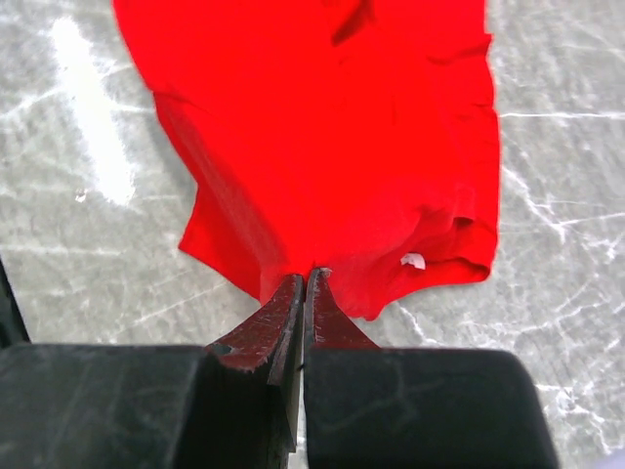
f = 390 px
sensor-to-spot at [242, 284] distance	340 millimeters
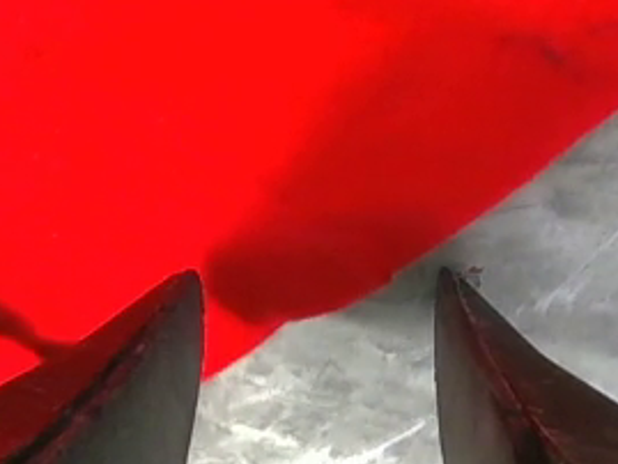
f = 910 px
sensor-to-spot at [76, 373] distance	103 millimeters
